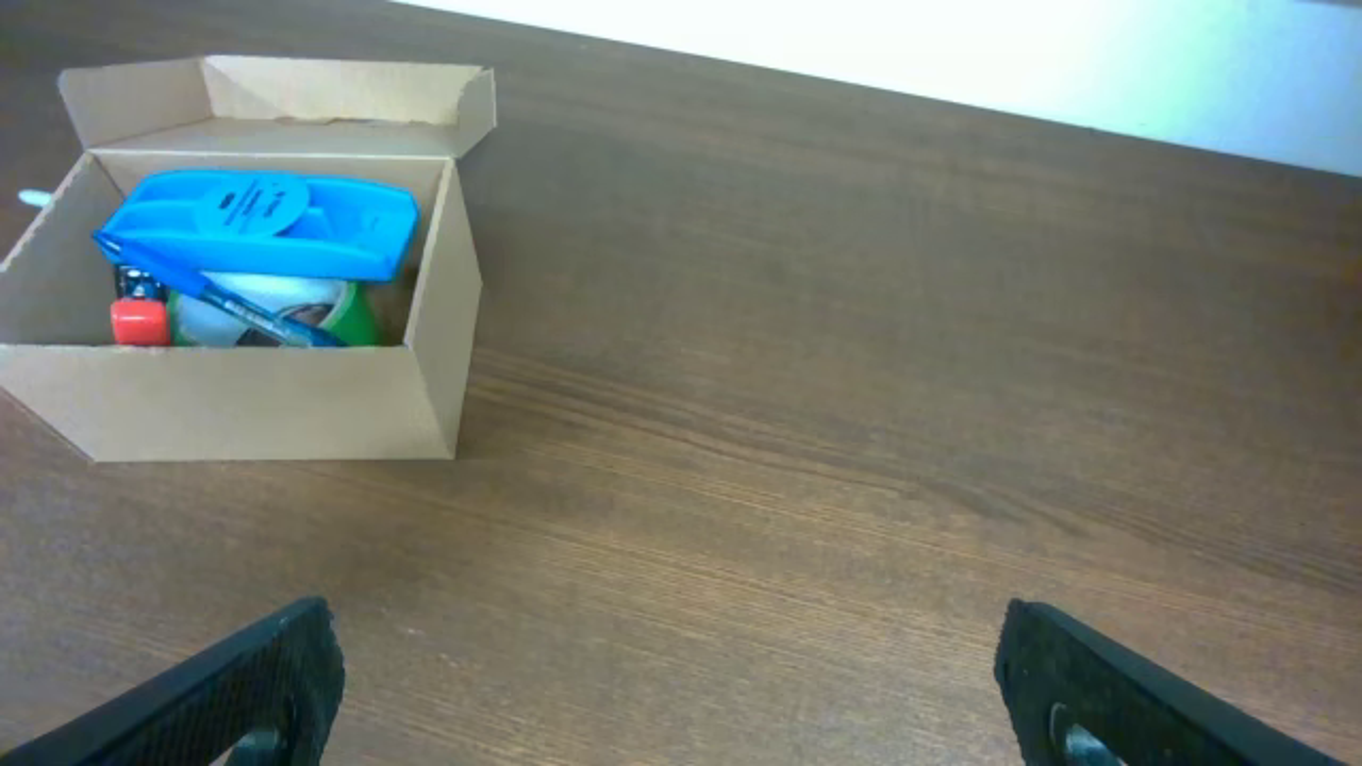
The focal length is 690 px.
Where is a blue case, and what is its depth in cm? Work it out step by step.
Pixel: (247, 222)
Edges: (116, 214), (412, 232)
Size in the image = sqrt((412 - 116)**2 + (232 - 214)**2) = 297 px
Physical size ~ 14.4 cm
Depth = focal length * physical size / size in the image = 690 * 14.4 / 297 = 33.5 cm
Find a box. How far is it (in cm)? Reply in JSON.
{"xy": [352, 390], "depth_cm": 32.0}
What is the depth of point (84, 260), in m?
0.356
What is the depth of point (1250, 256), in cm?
53.2
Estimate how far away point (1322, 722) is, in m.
0.332
